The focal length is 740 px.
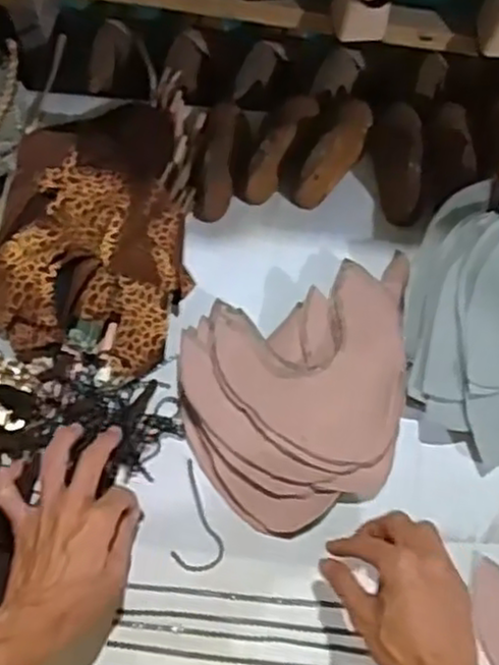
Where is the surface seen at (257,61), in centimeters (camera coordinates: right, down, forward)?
(0.8, -31.4, 87.2)

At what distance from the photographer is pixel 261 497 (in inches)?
25.76

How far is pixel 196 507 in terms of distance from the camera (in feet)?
2.157

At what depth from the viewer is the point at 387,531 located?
59.3 cm

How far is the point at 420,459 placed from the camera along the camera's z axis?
0.671 m

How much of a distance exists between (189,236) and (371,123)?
231 mm

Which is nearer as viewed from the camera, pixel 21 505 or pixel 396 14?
pixel 21 505

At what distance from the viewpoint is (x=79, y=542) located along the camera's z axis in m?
0.526

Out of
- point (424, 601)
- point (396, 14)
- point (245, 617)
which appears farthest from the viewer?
point (396, 14)

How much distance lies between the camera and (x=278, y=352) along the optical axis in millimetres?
701

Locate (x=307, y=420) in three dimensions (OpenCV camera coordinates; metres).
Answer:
(0.051, 0.078, 0.663)

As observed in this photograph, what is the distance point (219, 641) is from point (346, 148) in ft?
1.595

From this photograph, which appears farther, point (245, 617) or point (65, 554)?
point (245, 617)

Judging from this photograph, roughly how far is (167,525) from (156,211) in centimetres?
28.4

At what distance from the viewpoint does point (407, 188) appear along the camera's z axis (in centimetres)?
74.1

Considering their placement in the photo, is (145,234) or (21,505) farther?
(145,234)

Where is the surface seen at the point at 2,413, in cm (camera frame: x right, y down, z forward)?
(-22.5, 7.4, 66.2)

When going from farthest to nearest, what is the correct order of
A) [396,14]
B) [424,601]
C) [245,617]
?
[396,14] → [245,617] → [424,601]

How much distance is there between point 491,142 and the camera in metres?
0.747

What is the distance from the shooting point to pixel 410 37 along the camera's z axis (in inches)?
28.86

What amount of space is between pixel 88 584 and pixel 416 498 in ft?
0.979

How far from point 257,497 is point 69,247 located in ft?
0.919

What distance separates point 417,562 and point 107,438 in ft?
0.838
